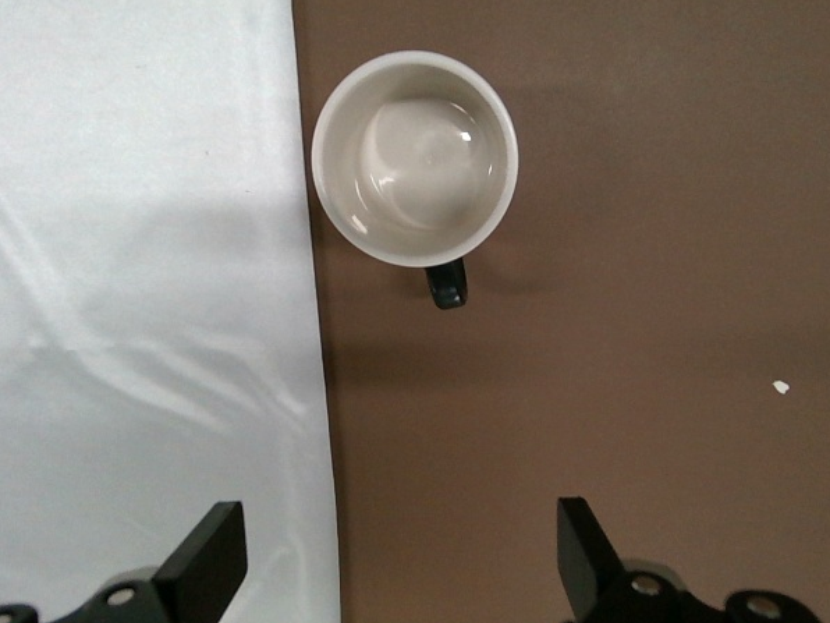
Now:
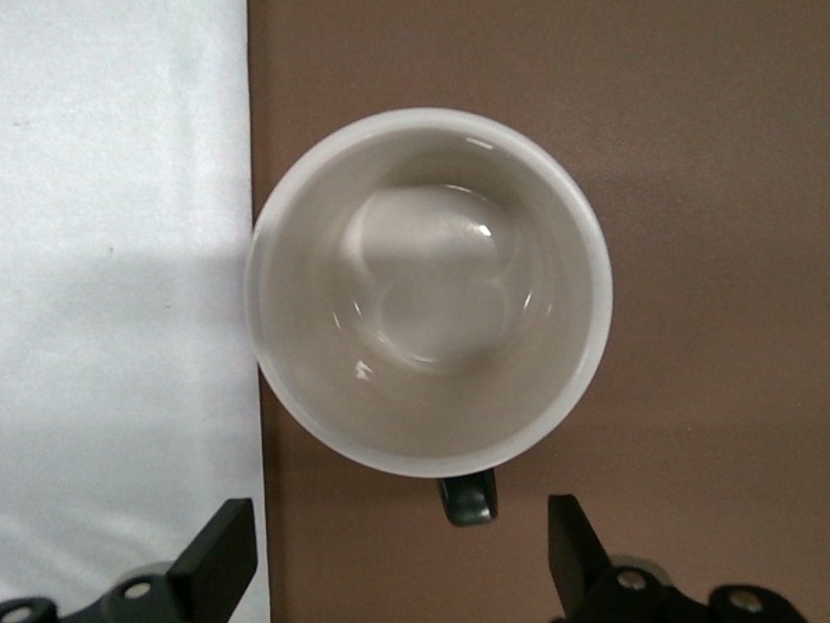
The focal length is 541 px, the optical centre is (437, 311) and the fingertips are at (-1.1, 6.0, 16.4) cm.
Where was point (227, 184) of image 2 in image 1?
[284, 103]
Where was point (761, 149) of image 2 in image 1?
[648, 63]
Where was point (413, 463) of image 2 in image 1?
[411, 259]
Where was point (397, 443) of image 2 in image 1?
[405, 256]
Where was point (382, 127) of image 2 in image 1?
[384, 63]
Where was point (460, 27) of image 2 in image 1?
out of view
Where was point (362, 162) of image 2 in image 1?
[374, 86]
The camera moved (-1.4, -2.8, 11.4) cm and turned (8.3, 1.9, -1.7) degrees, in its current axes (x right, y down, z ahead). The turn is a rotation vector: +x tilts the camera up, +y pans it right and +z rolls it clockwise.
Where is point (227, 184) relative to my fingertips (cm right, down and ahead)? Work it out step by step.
In image 1: (284, 103)
Lens distortion: small
Without the rotation = (284, 103) rotated by (-8.3, -1.9, 1.7) degrees = (277, 183)
Parallax in x = 277 − 227 = 50 px
Pixels from centre = 277 − 437 = -160 px
Depth = (focal length × move right − pixels from centre × move ahead) / parallax = (541 × (-1.4) − (-160) × 11.4) / 50 = (-757.4 − (-1824)) / 50 = 1066.6 / 50 = 21.3 cm
Right of the camera = (x − centre x) × depth / focal length = (227 − 437) × 21.3 / 541 = -8.3 cm
Down from the camera = (y − centre y) × depth / focal length = (184 − 311) × 21.3 / 541 = -5.0 cm
Offset = (right, down, depth) − fingertips = (-8.3, -5.0, 21.3) − (-1.1, 6.0, 16.4) = (-7.2, -11.0, 4.9) cm
Between the fingers? no
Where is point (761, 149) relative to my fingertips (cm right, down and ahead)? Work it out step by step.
In image 1: (648, 63)
Lens distortion: small
Without the rotation = (648, 63) rotated by (-8.3, -1.9, 1.7) degrees = (623, 160)
Parallax in x = 623 − 761 = -138 px
Pixels from centre = 623 − 437 = 186 px
Depth = (focal length × move right − pixels from centre × move ahead) / parallax = (541 × (-1.4) − 186 × 11.4) / (-138) = (-757.4 − 2120.4) / (-138) = -2877.8 / (-138) = 20.9 cm
Right of the camera = (x − centre x) × depth / focal length = (761 − 437) × 20.9 / 541 = 12.5 cm
Down from the camera = (y − centre y) × depth / focal length = (149 − 311) × 20.9 / 541 = -6.3 cm
Offset = (right, down, depth) − fingertips = (12.5, -6.3, 20.9) − (-1.1, 6.0, 16.4) = (13.6, -12.3, 4.5) cm
Between the fingers? no
